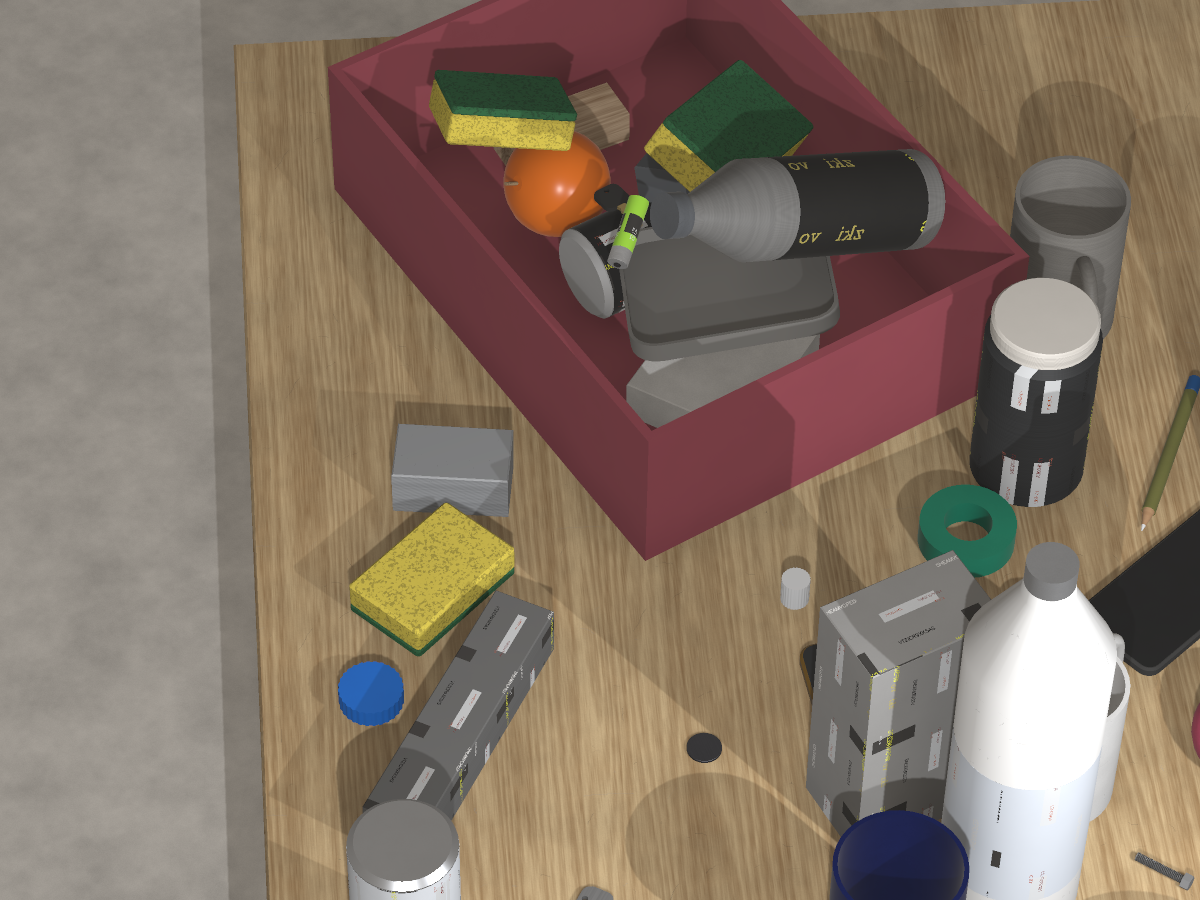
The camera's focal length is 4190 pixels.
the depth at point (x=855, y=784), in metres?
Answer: ~2.54 meters
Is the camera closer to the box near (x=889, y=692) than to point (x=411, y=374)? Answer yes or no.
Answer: Yes
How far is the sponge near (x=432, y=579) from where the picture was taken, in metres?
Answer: ~2.69 meters
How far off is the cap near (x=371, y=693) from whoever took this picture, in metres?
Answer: ~2.65 meters
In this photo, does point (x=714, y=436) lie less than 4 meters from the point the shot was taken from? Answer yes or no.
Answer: Yes
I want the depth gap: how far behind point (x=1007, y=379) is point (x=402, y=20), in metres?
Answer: ~1.44 meters
